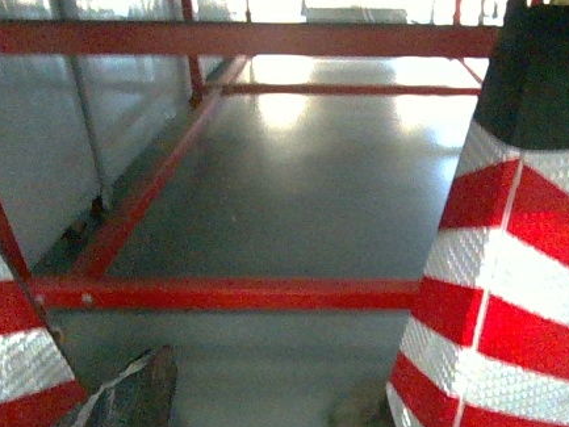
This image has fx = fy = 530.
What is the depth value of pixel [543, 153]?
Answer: ~452 mm
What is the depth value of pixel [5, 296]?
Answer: ~544 mm
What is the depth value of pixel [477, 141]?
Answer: ~515 mm
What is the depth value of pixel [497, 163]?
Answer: ~473 mm
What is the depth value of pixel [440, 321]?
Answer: ~573 mm
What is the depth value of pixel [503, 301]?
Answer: ~498 mm
